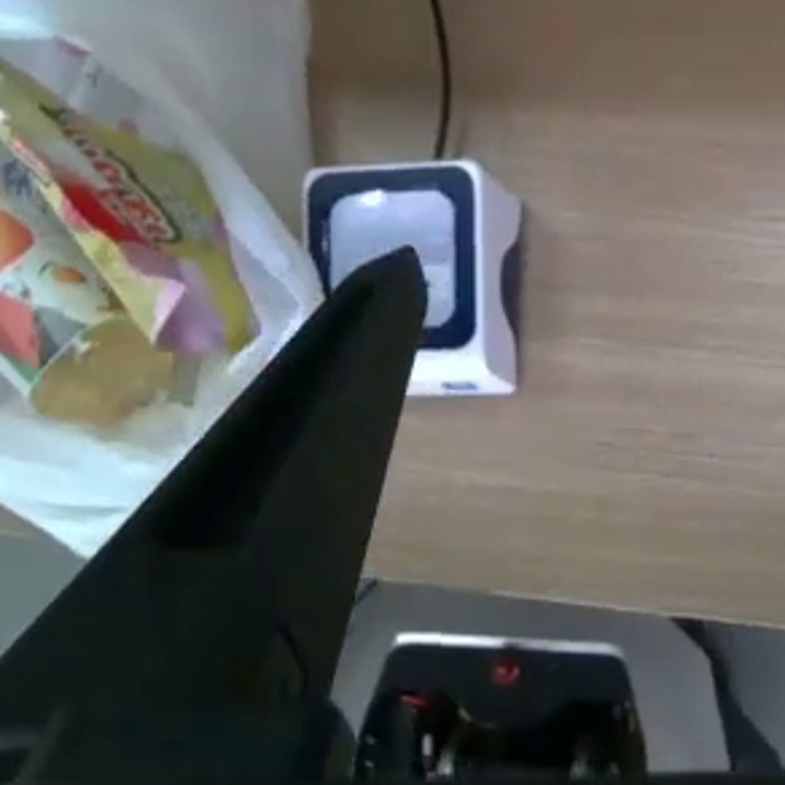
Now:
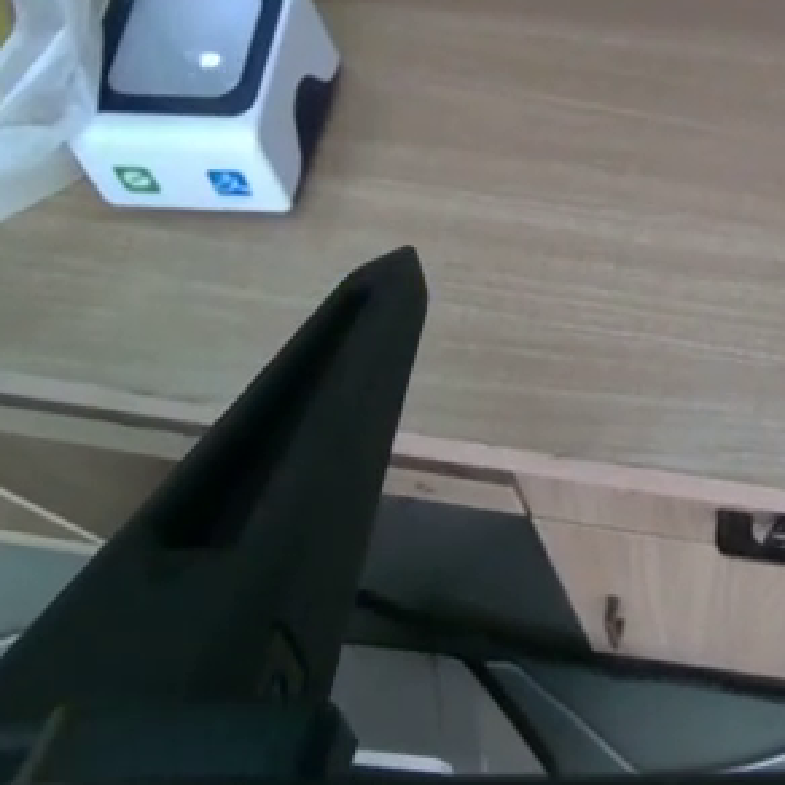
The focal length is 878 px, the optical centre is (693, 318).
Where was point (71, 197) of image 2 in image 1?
hidden
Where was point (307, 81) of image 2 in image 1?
[504, 259]
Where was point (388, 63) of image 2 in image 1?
[567, 193]
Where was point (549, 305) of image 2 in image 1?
[771, 474]
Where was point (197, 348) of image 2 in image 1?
[462, 540]
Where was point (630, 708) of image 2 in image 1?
out of view
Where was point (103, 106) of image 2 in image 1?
hidden
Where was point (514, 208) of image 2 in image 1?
[723, 365]
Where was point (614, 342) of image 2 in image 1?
out of view
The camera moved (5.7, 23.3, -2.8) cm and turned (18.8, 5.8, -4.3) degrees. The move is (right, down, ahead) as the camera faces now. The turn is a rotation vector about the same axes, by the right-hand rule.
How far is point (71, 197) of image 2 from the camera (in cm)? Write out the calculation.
Same point in image 1: hidden, so can't triangulate
Depth ≈ 45.4 cm
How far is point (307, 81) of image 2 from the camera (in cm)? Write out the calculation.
Same point in image 1: (504, 259)
Lens distortion: small
Corrected for the turn = (504, 259) rotated by (-18.8, -5.8, 4.3) degrees = (395, 536)
Parallax in y = 536 - 81 = 455 px
Pixels from centre = 536 - 318 = 218 px
Depth = (focal length × move down - pixels from centre × move ahead) / parallax = (878 × 23.3 - 218 × (-2.8)) / 455 = (20457.4 - (-610.4)) / 455 = 21067.8 / 455 = 46.3 cm
